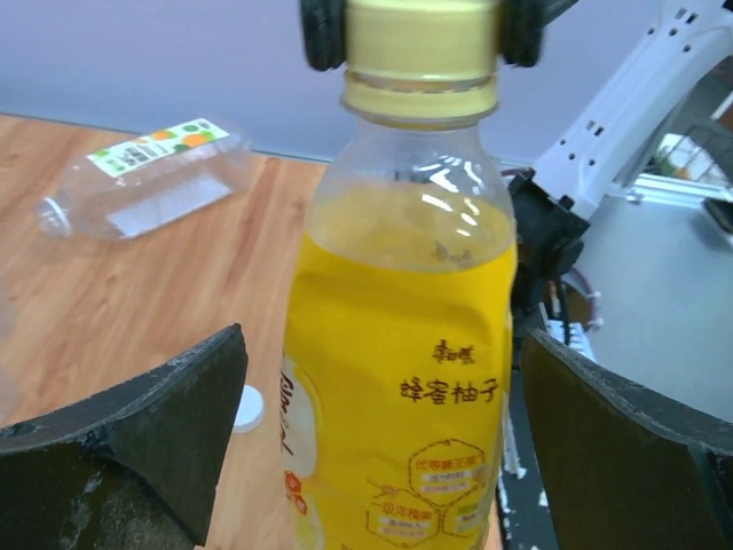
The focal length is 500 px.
(1) Quick one: lateral offset from the jaws to the yellow cap?
Solution: Right 0.7 centimeters
